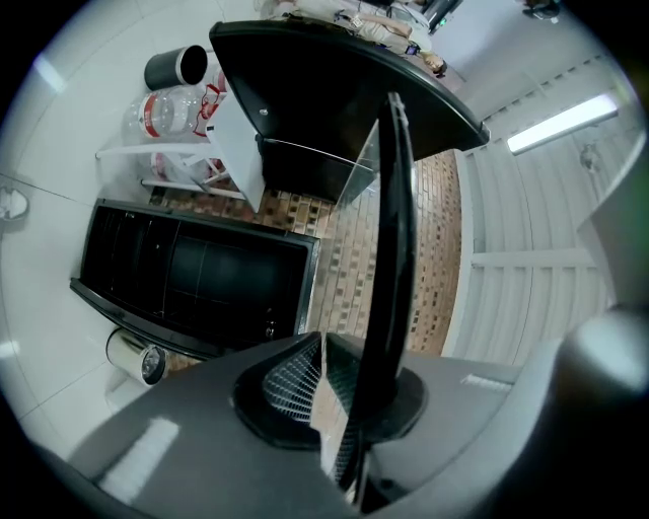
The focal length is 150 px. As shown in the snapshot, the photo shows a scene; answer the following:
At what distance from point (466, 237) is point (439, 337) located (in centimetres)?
102.2

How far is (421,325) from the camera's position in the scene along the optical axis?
3.401 feet

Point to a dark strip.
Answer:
(390, 243)

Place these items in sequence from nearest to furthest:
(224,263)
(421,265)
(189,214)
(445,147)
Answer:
(445,147) → (189,214) → (224,263) → (421,265)

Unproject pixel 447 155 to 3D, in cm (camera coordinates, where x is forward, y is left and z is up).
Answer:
(123.0, -135.8, 113.1)

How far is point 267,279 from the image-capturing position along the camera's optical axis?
0.621 meters

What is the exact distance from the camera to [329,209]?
2.897 feet

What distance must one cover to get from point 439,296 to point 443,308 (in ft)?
0.467

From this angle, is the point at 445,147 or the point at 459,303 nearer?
the point at 445,147

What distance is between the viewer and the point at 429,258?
1064mm

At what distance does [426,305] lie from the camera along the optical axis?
3.445 ft

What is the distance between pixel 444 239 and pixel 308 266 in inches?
50.58

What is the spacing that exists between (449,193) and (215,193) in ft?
6.115

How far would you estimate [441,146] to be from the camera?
230 mm

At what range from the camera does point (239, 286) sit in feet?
1.940

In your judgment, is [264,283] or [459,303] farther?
[459,303]

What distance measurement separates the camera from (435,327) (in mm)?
1080

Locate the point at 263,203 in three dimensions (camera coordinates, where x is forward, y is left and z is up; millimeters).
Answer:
(799, 347, 306)
